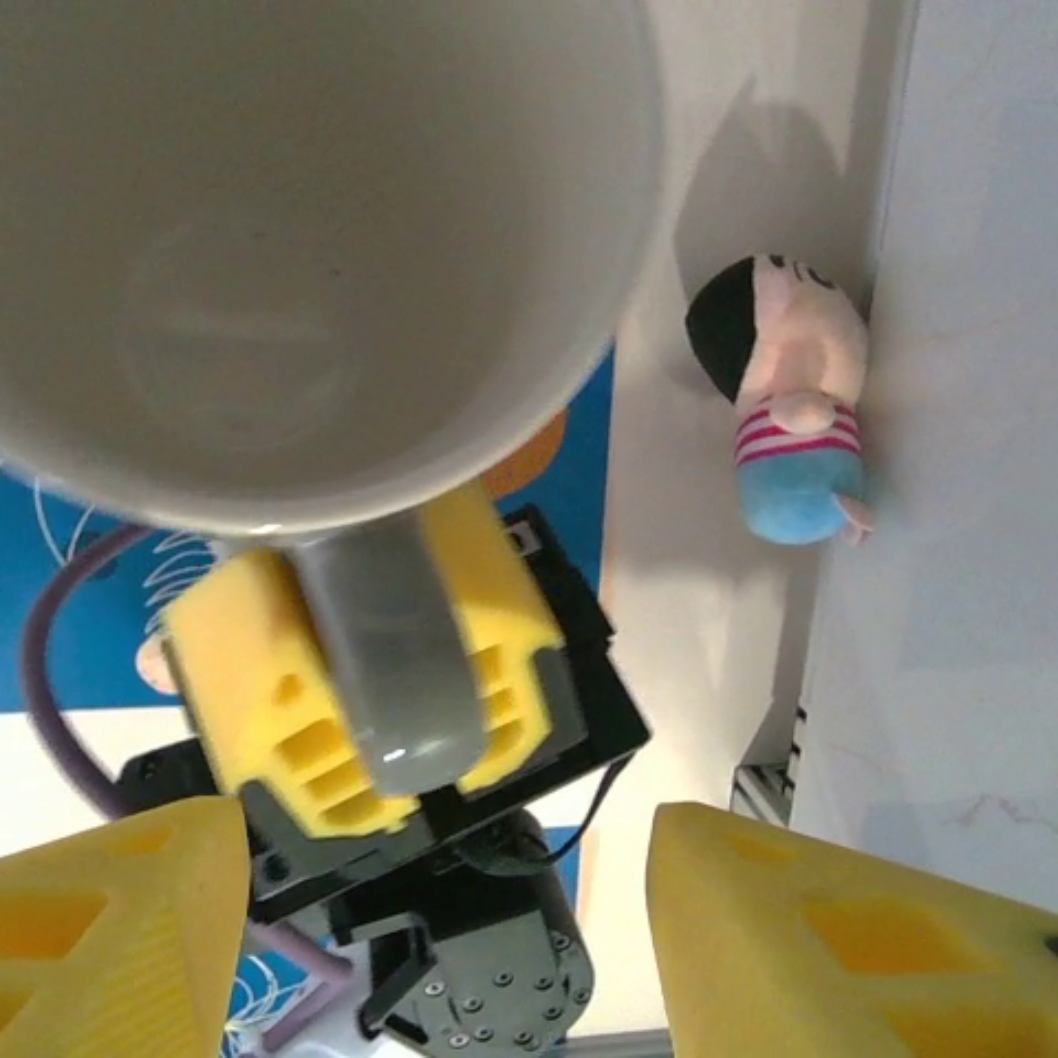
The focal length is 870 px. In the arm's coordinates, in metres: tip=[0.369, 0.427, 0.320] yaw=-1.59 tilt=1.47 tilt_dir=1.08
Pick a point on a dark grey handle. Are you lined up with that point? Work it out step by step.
Dark grey handle: at (380, 607)
Where the gripper would land if lowered straight down: right of the image
Error right in the image ≈ -0.004 m
Error up in the image ≈ 0.025 m
Image right, in the arm's axes = (cos(yaw), sin(yaw)) = (cos(-1.59), sin(-1.59)) = (-0.019, -1.000)
Image up, in the arm's axes = (-sin(yaw), cos(yaw)) = (1.000, -0.019)
Move = error right · image right + error up · image up = -0.004 · (-0.019, -1.000) + 0.025 · (1.000, -0.019) = (0.025, 0.004) m
New position = tip + move = (0.369, 0.427) + (0.025, 0.004) = (0.394, 0.431) m
Distance to move = √(0.025² + 0.004²) = 0.025 m
Lined up (within 0.02 m)? 0.025 ≥ 0.02, so no
